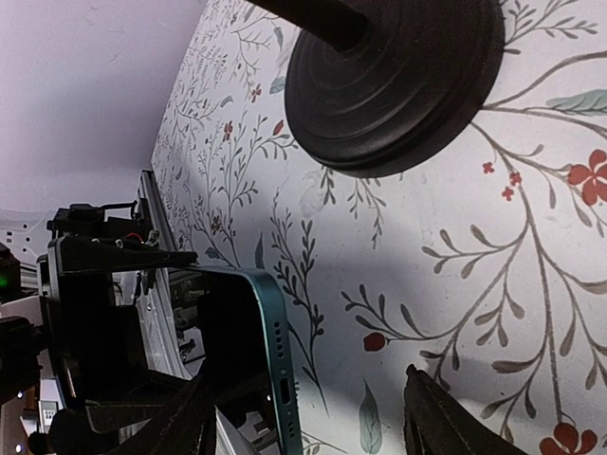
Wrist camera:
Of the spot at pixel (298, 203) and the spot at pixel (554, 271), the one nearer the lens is the spot at pixel (554, 271).
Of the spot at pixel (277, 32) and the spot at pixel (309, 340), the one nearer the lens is the spot at pixel (309, 340).
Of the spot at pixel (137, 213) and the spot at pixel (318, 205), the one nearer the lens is the spot at pixel (318, 205).
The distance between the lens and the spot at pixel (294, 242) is 15.9 cm.
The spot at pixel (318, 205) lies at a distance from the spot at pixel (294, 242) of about 2.3 cm.
